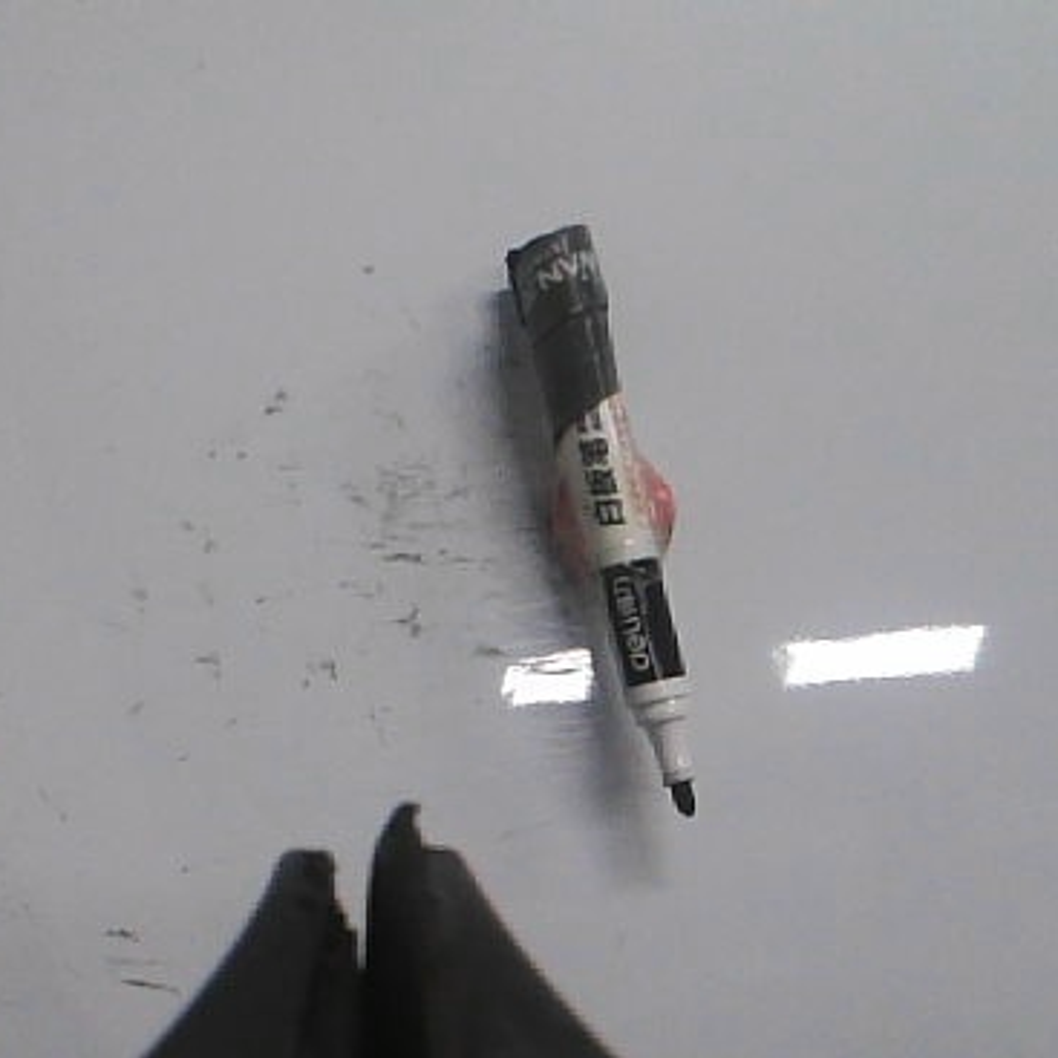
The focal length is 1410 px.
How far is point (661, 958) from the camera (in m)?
0.339
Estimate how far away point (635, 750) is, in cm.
34.3
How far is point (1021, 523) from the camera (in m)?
0.349
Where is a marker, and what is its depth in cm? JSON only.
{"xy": [557, 281], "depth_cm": 32.7}
